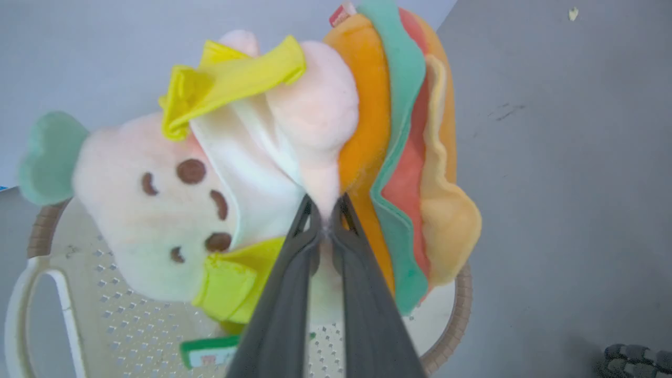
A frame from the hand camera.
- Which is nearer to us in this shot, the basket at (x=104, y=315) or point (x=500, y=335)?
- It looks like the basket at (x=104, y=315) is nearer.
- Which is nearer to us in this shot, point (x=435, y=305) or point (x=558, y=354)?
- It looks like point (x=435, y=305) is nearer.
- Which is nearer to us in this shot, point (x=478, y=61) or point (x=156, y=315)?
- It looks like point (x=156, y=315) is nearer.
